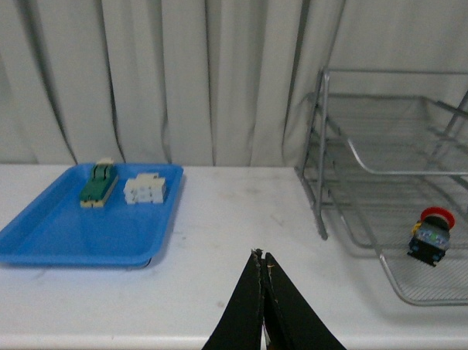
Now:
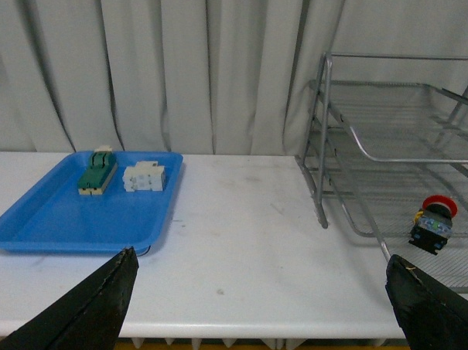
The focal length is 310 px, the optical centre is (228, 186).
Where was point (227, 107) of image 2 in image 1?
[227, 120]
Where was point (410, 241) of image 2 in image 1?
[409, 253]
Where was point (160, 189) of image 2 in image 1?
[161, 201]
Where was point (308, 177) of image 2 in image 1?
[307, 188]
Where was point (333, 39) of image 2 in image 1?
[330, 54]
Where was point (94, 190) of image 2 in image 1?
[96, 202]
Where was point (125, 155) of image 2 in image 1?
[126, 168]
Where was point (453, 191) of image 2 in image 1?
[452, 202]
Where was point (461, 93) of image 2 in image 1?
[457, 106]
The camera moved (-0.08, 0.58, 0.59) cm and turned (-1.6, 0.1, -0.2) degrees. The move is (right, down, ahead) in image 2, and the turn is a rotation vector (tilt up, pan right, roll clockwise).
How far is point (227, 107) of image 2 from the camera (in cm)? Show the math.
In image 1: (227, 120)
Lens distortion: small
Without the rotation = (227, 120) rotated by (1.6, -0.1, 0.2) degrees = (227, 111)
Disparity in y = 111 − 107 = 4 px, too small to triangulate
Depth ≈ 69.5 cm
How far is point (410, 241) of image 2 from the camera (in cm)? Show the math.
In image 1: (409, 253)
Lens distortion: small
Without the rotation = (409, 253) rotated by (1.6, -0.1, 0.2) degrees = (407, 245)
Disparity in y = 245 − 241 = 4 px, too small to triangulate
Depth ≈ 37.1 cm
